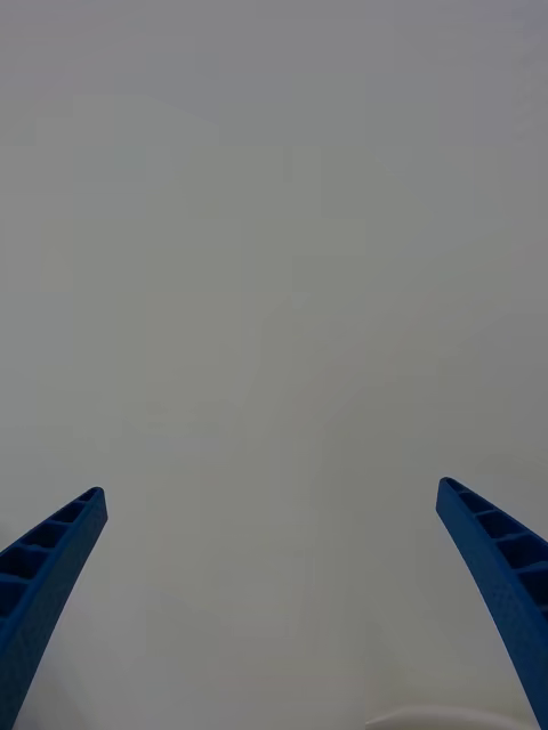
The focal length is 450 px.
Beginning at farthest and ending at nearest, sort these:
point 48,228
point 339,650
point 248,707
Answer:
point 48,228 → point 248,707 → point 339,650

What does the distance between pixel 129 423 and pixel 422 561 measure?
196 millimetres

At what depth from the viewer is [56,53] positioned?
30.3 centimetres

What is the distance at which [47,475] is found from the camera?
0.332 meters

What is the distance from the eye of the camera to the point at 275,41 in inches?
9.55

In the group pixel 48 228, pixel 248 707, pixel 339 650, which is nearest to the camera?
pixel 339 650

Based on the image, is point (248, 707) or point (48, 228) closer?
point (248, 707)

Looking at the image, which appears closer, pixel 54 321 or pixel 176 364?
pixel 176 364

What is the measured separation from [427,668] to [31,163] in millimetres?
408

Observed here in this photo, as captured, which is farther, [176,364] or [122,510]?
[122,510]

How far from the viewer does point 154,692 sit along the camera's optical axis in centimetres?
30.9

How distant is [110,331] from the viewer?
0.299 meters

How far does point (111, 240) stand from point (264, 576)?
0.234 meters

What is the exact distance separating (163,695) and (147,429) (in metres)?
0.187

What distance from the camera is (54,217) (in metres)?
0.314

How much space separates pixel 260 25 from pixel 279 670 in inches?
14.79

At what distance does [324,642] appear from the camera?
25.3 centimetres

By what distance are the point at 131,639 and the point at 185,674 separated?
0.046 m

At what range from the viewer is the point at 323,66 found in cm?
23.5

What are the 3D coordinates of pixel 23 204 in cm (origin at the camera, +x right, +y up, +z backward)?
(-18.3, 11.9, -32.5)

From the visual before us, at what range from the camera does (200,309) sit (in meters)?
0.272

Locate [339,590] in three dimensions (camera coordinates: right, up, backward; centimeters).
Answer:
(3.7, -12.5, -24.8)

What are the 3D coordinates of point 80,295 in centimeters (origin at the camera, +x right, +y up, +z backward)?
(-13.3, 4.9, -30.8)
